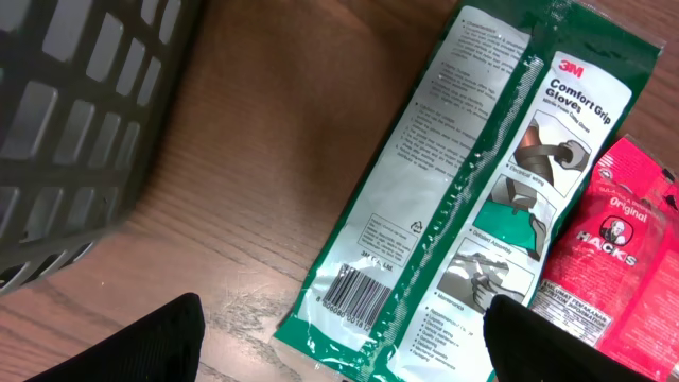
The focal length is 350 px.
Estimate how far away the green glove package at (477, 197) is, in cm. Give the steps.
True size ~ 12.6 cm
Opposite edges: (383, 146), (552, 238)
Size in pixels = sqrt((552 - 383)**2 + (238 - 146)**2) = 192 px
Depth = focal length * true size / size in pixels = 350 * 12.6 / 192 = 23.0 cm
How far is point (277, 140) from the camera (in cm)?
23.3
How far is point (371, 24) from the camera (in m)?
0.24
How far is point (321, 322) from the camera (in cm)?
22.3
